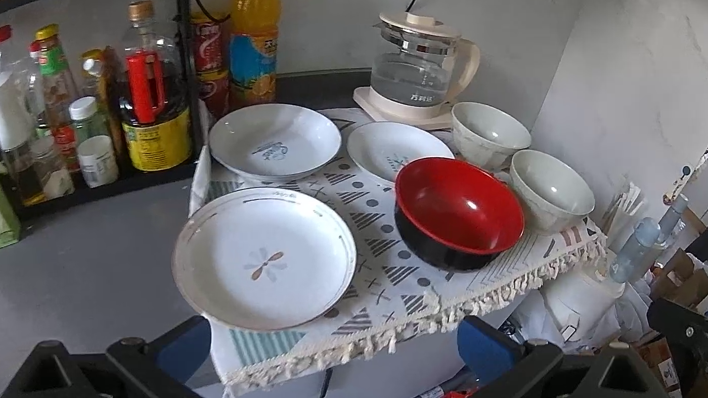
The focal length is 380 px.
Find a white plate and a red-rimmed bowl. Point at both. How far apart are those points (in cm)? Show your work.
White plate: at (265, 259), depth ≈ 43.6 cm
Red-rimmed bowl: at (459, 216), depth ≈ 49.8 cm
Gap in the image plane ≈ 25.7 cm
Depth gap = 49.8 − 43.6 = 6.2 cm
Straight-line distance = √(gap in the image plane² + depth gap²) = √(25.7² + 6.2²) = 26.4 cm
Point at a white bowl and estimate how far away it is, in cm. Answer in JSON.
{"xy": [551, 207], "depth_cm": 47.2}
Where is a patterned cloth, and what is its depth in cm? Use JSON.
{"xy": [397, 298], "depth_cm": 42.5}
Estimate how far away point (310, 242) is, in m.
0.459
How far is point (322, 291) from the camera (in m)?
0.407
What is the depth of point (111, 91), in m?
0.442
